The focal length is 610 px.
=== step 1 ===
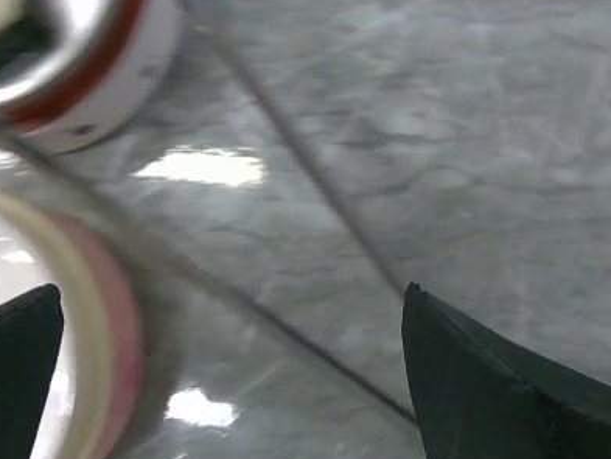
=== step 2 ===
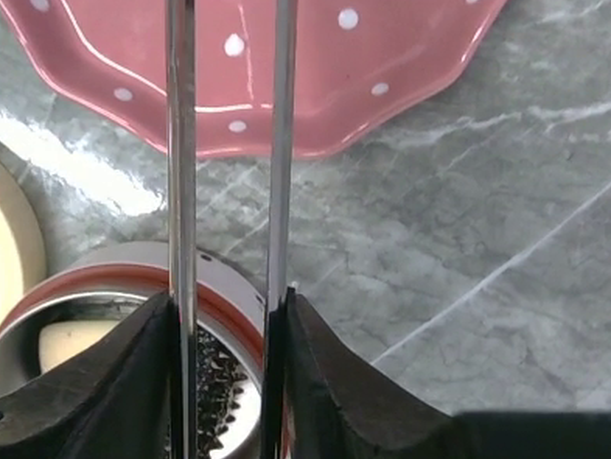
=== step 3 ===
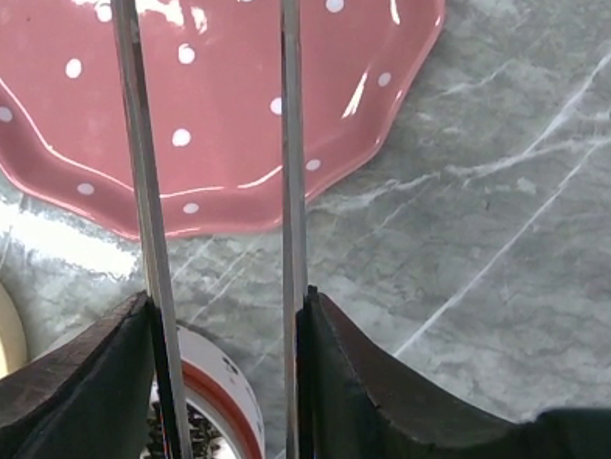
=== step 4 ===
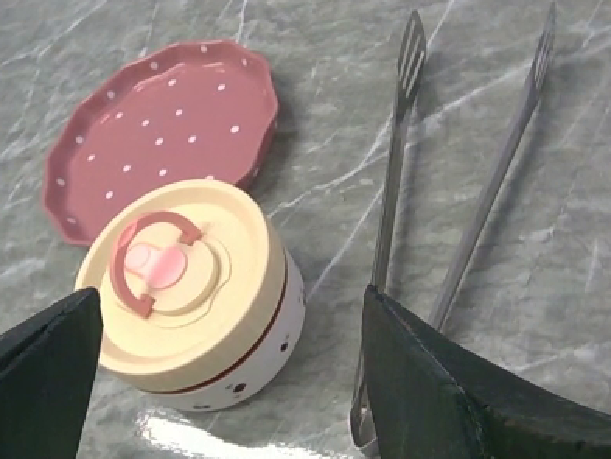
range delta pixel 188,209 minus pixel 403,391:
23.2 centimeters
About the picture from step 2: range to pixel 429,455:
4.1 centimeters
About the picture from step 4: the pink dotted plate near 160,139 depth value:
45.5 centimeters
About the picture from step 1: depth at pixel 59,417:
17.8 centimeters
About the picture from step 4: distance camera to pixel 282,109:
44.5 centimeters
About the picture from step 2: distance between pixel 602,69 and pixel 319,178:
10.7 centimeters
